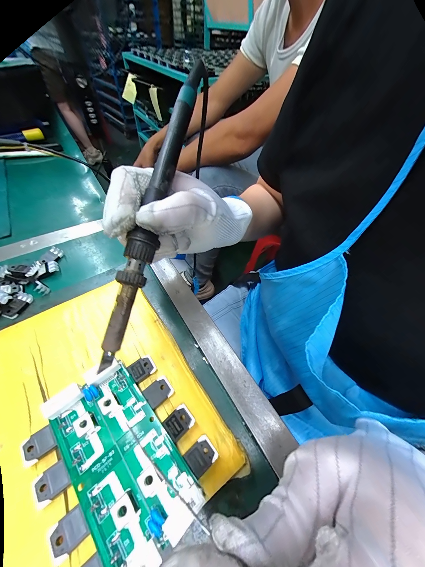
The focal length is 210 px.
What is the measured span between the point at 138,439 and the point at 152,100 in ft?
3.766

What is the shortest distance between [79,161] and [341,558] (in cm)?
54.6

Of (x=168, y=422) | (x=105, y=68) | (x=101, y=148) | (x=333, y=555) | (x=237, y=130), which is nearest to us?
(x=333, y=555)

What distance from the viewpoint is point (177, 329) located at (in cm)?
20.4

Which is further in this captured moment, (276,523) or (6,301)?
(6,301)

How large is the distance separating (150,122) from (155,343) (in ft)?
4.562

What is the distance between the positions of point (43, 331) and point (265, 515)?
0.208 m

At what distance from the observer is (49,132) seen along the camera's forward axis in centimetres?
48.9

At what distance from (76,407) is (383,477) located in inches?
6.79

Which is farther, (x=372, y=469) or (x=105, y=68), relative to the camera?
(x=105, y=68)

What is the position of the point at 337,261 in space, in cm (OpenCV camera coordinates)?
(10.2, -1.8, 16.8)

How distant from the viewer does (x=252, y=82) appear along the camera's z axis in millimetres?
596

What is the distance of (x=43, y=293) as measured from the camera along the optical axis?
0.224 m

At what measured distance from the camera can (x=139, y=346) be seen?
177 mm

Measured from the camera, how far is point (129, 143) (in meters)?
2.309

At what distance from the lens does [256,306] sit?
352 millimetres

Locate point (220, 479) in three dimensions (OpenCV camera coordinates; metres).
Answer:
(0.005, 0.125, 0.131)

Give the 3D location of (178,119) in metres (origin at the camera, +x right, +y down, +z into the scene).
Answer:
(-0.024, -0.117, 0.146)

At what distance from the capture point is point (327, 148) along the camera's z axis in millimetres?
179

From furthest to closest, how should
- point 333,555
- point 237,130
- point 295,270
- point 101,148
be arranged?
point 101,148 → point 237,130 → point 295,270 → point 333,555

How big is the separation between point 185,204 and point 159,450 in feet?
0.515

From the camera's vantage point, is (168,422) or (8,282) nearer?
(168,422)

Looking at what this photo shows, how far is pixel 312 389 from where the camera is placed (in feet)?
0.700
